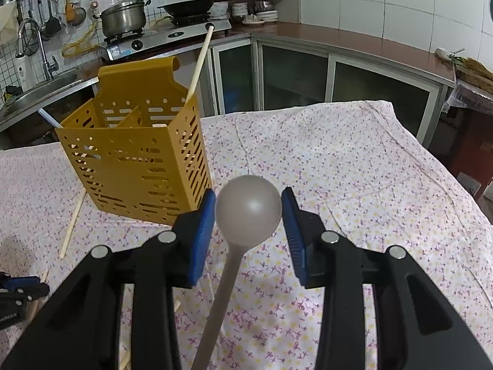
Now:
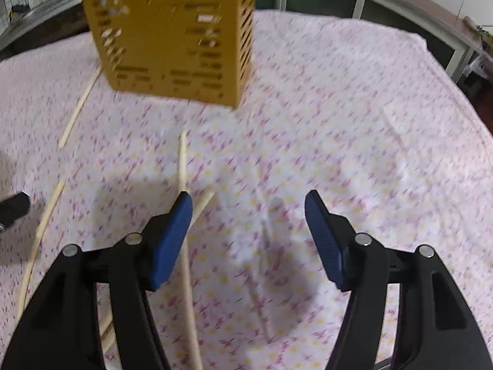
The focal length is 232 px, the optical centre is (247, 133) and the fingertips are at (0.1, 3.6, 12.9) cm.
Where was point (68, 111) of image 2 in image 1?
[64, 225]
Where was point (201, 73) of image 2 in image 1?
[163, 206]
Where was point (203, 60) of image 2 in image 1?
[162, 198]
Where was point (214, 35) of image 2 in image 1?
[164, 181]
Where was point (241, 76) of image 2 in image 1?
[196, 204]
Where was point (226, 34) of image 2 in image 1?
[173, 181]
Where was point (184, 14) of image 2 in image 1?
[139, 165]
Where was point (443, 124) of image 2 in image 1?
[403, 202]
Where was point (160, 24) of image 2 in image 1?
[123, 170]
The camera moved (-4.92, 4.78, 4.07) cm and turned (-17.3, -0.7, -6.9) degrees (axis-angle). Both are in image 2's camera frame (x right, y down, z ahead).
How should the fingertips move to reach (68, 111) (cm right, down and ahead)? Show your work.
Match in image 1: (64, 225)
Lens distortion: too large to triangulate
Depth by eye ~ 20.8 cm
Right of the camera ~ -20.6 cm
Down from the camera ~ -2.5 cm
Offset = (right, down, depth) - fingertips = (-20.6, -2.5, 20.8) - (0.1, 3.6, 12.9) = (-20.7, -6.1, 7.9) cm
Is that point where the fingertips would close? no
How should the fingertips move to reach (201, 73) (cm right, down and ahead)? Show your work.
Match in image 1: (163, 206)
Lens distortion: too large to triangulate
Depth by eye ~ 19.4 cm
Right of the camera ~ -4.0 cm
Down from the camera ~ -5.2 cm
Offset = (right, down, depth) - fingertips = (-4.0, -5.2, 19.4) - (0.1, 3.6, 12.9) = (-4.1, -8.8, 6.5) cm
Is that point where the fingertips would close? no
